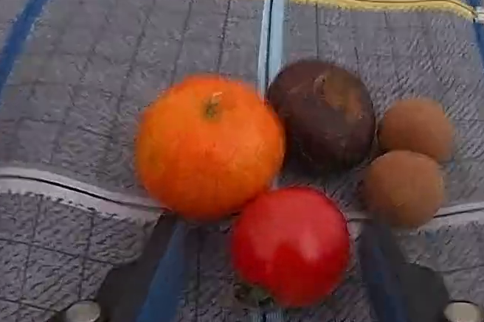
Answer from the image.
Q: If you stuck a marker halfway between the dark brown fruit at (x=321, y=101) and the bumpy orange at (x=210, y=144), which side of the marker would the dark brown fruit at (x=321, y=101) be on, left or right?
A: right
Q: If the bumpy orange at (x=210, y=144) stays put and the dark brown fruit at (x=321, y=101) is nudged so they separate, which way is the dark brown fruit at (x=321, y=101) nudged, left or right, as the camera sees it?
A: right
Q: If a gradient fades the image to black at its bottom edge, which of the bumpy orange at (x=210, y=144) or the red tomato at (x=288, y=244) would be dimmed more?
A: the red tomato
